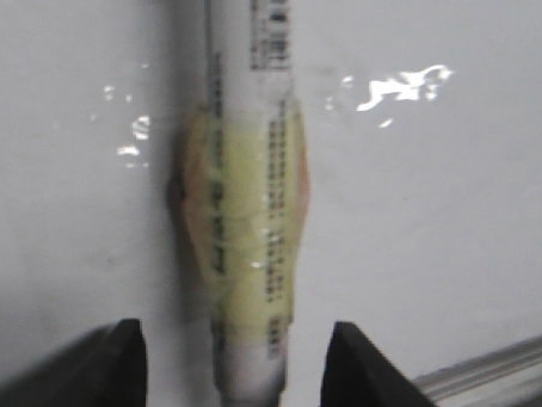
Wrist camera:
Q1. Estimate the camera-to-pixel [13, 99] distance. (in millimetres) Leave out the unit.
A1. 119

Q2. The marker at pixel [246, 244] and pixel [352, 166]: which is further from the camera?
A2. pixel [352, 166]

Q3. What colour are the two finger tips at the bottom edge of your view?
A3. Black

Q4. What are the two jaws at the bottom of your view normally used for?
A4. Gripping and holding objects

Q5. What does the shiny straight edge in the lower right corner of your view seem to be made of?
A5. Metal

